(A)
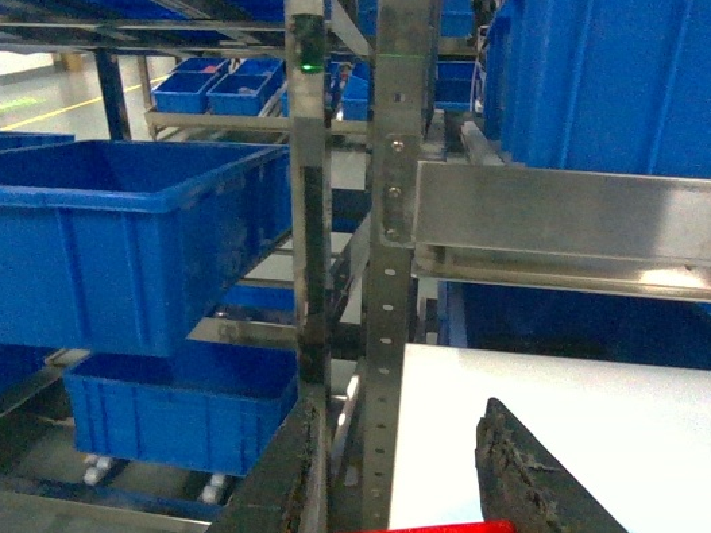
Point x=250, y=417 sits 0.916 m from the camera.
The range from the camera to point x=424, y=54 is 0.473 m.
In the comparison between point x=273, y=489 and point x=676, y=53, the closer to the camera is point x=273, y=489.
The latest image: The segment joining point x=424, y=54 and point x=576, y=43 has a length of 0.127 m.
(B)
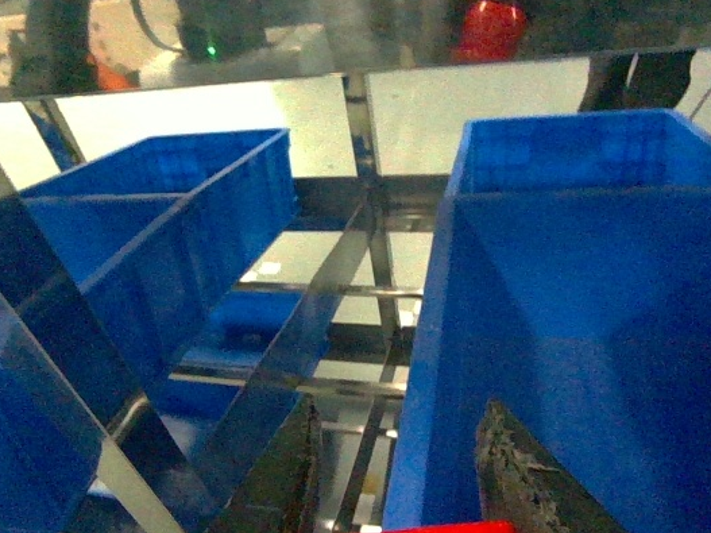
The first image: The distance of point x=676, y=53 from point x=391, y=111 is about 0.224 m.
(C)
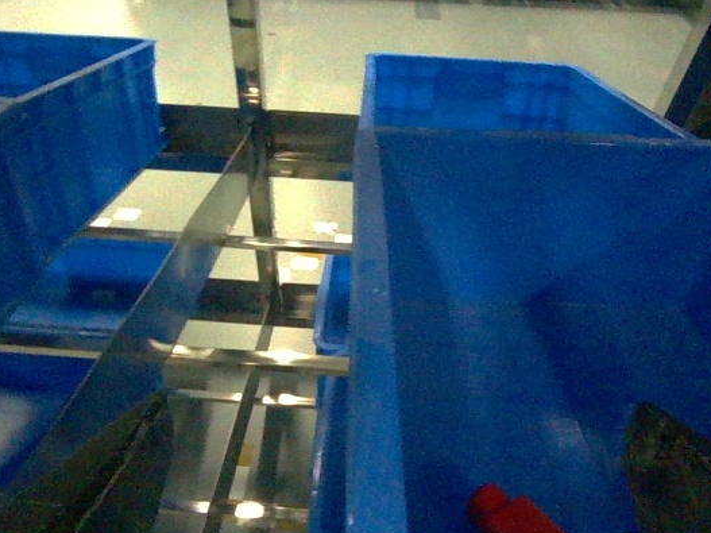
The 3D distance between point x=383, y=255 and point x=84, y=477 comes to 0.222 m.
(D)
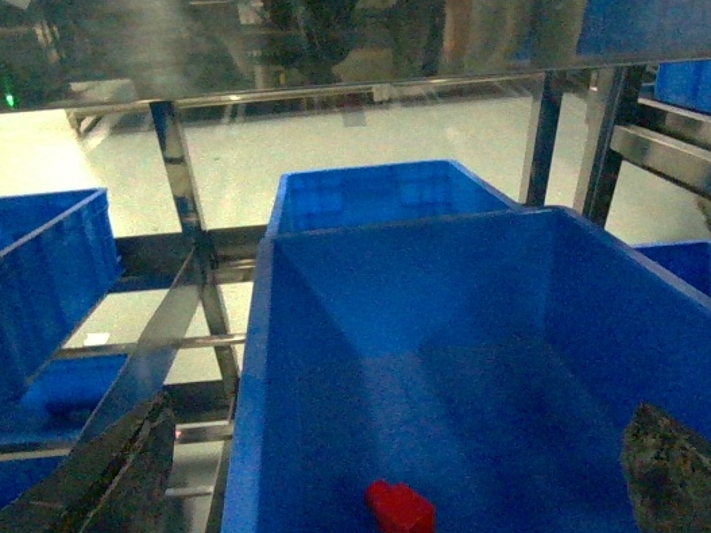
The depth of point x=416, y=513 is 0.404 m.
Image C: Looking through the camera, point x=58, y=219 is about 0.576 m away.
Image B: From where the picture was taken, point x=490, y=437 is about 0.087 m away.
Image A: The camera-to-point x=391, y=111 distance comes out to 0.500 m.
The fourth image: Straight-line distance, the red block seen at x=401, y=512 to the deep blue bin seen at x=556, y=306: 0.337 m.
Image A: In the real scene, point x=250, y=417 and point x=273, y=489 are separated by 0.893 m, point to point.
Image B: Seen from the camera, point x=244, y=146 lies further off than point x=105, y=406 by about 0.755 m.
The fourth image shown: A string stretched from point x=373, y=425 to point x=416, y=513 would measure 0.152 m.
